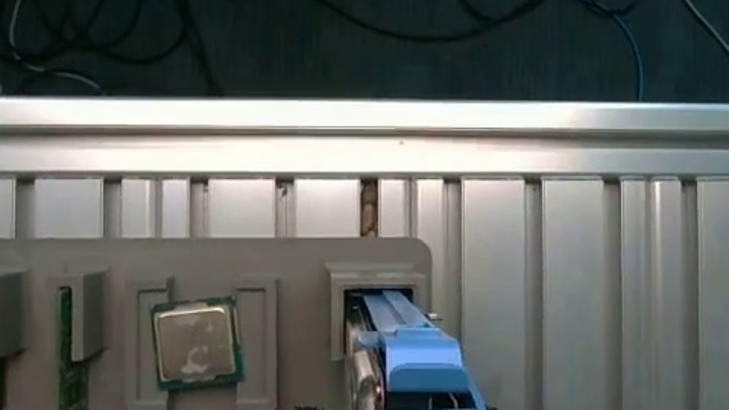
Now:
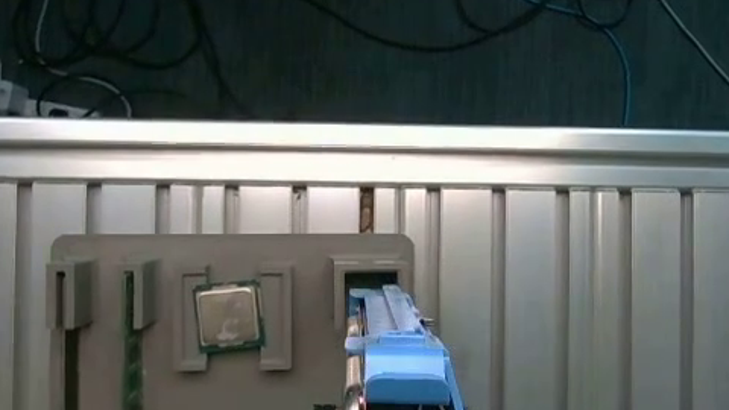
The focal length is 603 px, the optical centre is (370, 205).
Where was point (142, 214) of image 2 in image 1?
[86, 217]
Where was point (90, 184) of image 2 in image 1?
[20, 179]
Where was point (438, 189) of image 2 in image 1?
[457, 180]
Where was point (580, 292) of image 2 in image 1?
[635, 304]
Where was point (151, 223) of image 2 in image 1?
[98, 229]
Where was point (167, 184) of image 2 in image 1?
[118, 178]
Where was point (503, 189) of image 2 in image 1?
[538, 179]
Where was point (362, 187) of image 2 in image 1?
[363, 179]
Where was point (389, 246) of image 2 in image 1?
[399, 253]
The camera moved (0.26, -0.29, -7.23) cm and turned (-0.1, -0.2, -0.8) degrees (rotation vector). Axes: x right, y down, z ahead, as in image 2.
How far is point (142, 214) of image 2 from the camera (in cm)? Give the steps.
Match in image 1: (86, 217)
Lens distortion: small
With the camera's turn undone = (86, 217) rotated by (0.1, 0.2, 0.8) degrees = (88, 212)
Shift in x = 88 − 142 = -54 px
Pixels from centre = 88 − 370 = -282 px
Depth = (focal length × move right − pixels from centre × move ahead) / shift = (603 × 0.26 − (-282) × (-7.23)) / (-54) = (156.78 − 2038.86) / (-54) = -1882.08 / (-54) = 34.9 cm
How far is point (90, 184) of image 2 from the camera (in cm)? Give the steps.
Match in image 1: (20, 179)
Lens distortion: small
With the camera's turn undone = (20, 179) rotated by (0.1, 0.2, 0.8) degrees = (23, 173)
Shift in x = 23 − 90 = -67 px
Pixels from centre = 23 − 370 = -347 px
Depth = (focal length × move right − pixels from centre × move ahead) / shift = (603 × 0.26 − (-347) × (-7.23)) / (-67) = (156.78 − 2508.81) / (-67) = -2352.03 / (-67) = 35.1 cm
